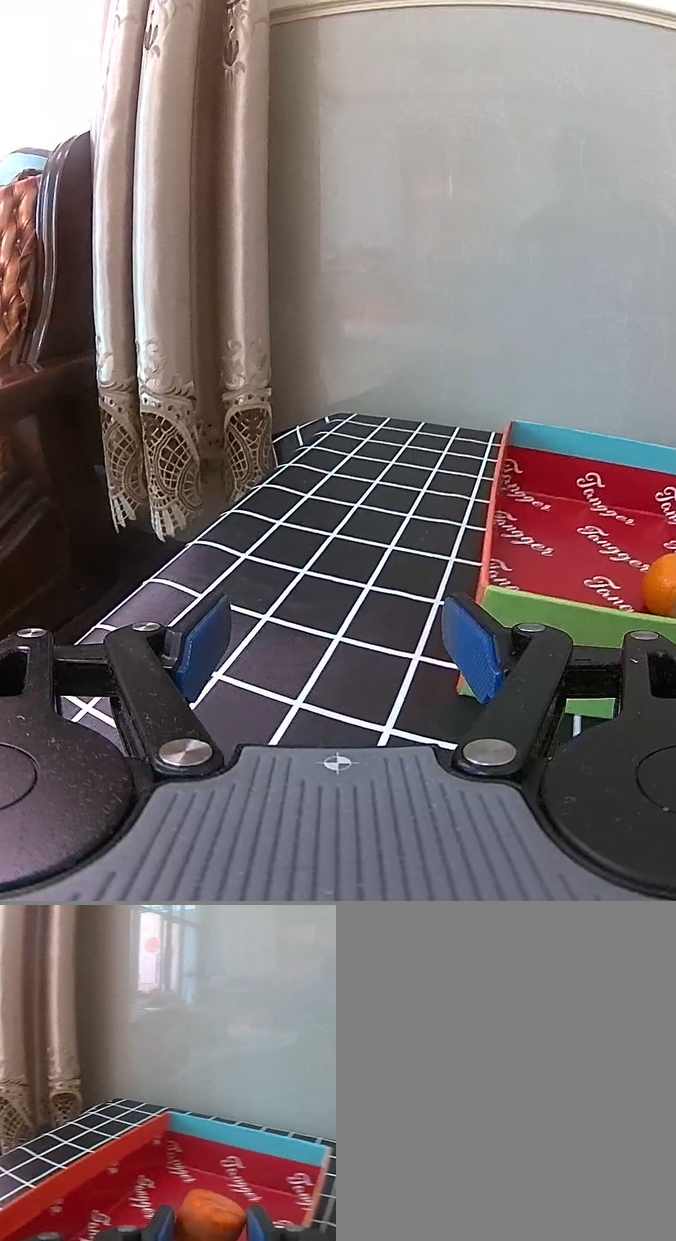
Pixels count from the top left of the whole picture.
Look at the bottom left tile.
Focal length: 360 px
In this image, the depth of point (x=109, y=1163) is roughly 29 centimetres.
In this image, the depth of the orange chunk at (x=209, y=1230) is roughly 12 centimetres.
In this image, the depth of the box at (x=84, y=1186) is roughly 26 centimetres.
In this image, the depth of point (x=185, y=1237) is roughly 12 centimetres.
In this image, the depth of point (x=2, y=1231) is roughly 19 centimetres.
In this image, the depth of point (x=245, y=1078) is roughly 53 centimetres.
